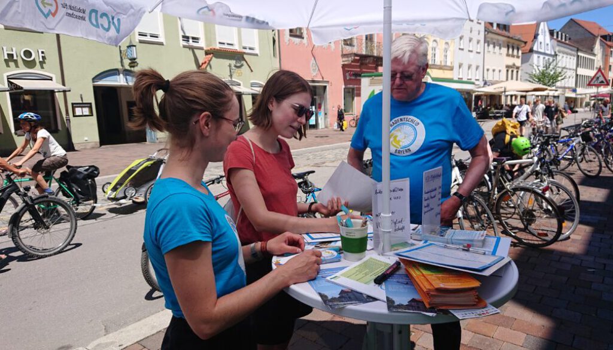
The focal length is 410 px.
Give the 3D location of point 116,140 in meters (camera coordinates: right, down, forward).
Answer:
(-9.03, -1.62, 19.70)

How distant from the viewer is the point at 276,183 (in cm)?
205

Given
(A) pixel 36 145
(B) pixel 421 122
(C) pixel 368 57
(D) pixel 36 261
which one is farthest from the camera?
(C) pixel 368 57

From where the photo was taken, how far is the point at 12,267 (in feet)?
15.4

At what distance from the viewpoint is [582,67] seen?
72.0 m

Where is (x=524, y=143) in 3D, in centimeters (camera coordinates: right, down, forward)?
(300, -44, 571)

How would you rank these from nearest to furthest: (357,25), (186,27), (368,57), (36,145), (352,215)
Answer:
(352,215) → (357,25) → (36,145) → (186,27) → (368,57)

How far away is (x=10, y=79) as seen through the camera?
14.3 m

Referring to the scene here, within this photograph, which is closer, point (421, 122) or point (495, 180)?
point (421, 122)

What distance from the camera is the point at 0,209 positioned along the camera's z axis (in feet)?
17.0

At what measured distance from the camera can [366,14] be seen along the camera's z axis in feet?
10.5

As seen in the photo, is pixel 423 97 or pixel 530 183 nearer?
pixel 423 97

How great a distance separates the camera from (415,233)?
2135mm

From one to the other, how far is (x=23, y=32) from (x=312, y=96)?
53.4 feet

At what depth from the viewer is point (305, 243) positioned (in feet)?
6.36

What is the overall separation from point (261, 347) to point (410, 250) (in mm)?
947

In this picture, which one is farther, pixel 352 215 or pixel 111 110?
pixel 111 110

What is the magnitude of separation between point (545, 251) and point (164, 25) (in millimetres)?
17963

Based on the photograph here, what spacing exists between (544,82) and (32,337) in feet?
180

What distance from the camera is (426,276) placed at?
137 cm

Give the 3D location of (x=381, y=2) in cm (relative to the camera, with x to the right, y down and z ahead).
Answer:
(54, -125, 300)

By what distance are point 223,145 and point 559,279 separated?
147 inches

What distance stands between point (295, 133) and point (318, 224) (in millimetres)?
545
